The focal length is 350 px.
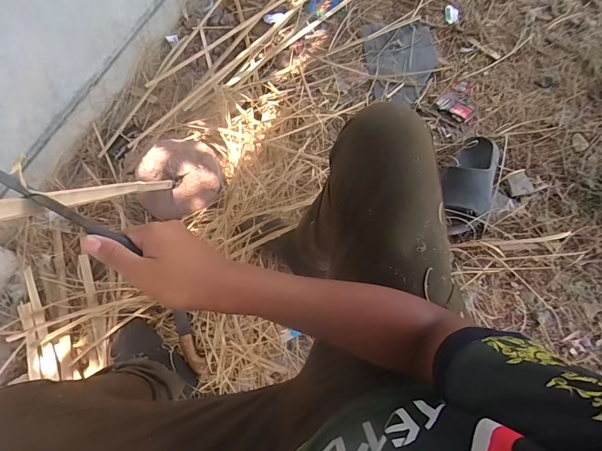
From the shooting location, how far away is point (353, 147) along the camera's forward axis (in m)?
0.454

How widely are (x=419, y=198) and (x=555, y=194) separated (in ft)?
1.942

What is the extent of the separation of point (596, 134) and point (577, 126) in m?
0.044

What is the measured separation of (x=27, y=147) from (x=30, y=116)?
7.7cm

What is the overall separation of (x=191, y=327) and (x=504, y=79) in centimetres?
101.3

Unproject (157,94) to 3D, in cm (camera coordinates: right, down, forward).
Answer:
(-42.5, -38.7, 104.1)

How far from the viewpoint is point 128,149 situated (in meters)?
0.982

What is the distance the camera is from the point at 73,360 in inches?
31.58

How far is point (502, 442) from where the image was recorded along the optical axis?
0.674 ft

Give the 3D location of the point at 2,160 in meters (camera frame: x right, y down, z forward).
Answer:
(-0.694, -0.151, 0.817)

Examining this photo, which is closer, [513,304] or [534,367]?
[534,367]

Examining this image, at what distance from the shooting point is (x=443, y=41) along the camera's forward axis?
1.019 metres

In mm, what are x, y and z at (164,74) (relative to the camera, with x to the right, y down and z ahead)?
(-411, -455, 1063)

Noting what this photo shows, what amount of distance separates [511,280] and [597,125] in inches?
17.43

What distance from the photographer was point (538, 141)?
87.2cm

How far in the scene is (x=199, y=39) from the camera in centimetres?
108.0

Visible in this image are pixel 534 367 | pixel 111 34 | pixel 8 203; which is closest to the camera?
pixel 534 367

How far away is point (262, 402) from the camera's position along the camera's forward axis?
0.414 meters

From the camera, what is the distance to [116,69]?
1005mm

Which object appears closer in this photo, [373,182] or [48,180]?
[373,182]

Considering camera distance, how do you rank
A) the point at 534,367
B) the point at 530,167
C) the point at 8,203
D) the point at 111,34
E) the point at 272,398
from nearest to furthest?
the point at 534,367
the point at 8,203
the point at 272,398
the point at 530,167
the point at 111,34

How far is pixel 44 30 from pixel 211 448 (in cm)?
91.7

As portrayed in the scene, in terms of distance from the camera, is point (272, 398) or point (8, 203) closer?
point (8, 203)
